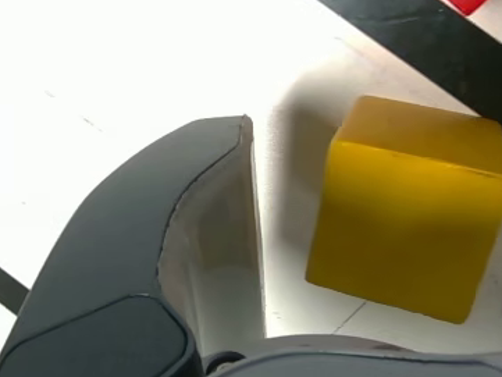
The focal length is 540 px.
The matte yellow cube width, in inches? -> 1.5in
